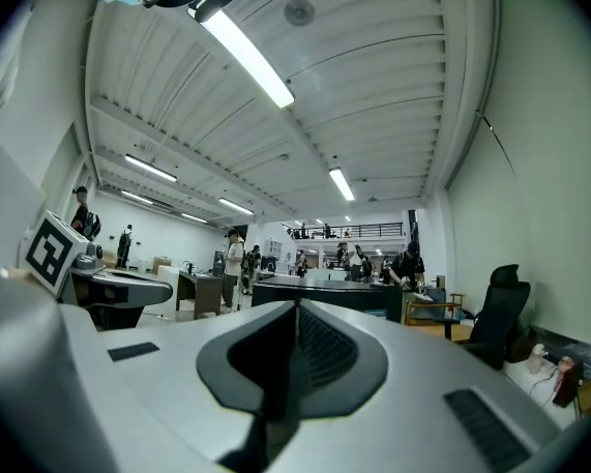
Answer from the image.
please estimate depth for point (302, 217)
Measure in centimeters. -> 455.1 cm from the camera.
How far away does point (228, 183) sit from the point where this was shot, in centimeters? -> Looks like 355.0 cm.
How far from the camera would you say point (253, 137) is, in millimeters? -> I'd estimate 2064 mm.
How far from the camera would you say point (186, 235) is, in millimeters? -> Depth: 5199 mm.
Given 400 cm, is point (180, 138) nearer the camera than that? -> Yep
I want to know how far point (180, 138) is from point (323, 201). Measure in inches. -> Somewhere around 137.0 in.
